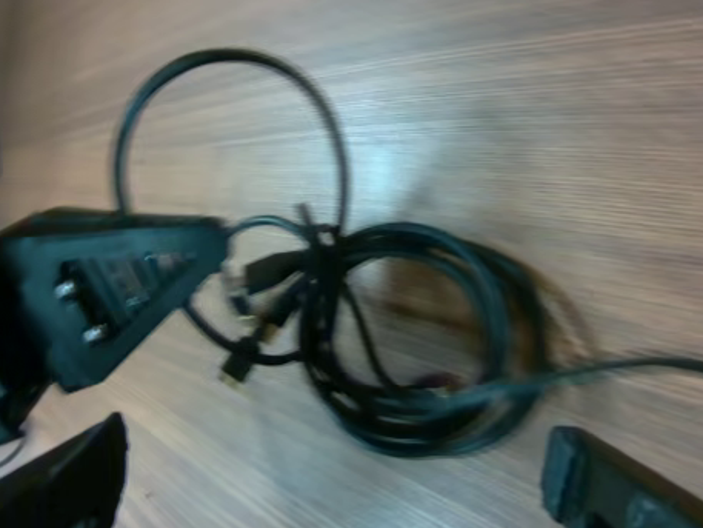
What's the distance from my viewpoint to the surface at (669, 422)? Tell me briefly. The surface at (669, 422) sits about 7.8 inches away.
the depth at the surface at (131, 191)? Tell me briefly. Close to 19.0 inches.
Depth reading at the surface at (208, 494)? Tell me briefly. The depth is 14.7 inches.
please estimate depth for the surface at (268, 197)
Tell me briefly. Roughly 14.0 inches from the viewpoint.
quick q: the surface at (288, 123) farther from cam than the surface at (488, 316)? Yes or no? Yes
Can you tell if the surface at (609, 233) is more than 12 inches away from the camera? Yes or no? No
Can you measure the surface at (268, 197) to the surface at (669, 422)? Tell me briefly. roughly 10.5 inches
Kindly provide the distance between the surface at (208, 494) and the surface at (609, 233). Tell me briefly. Estimated: 13.0 inches.
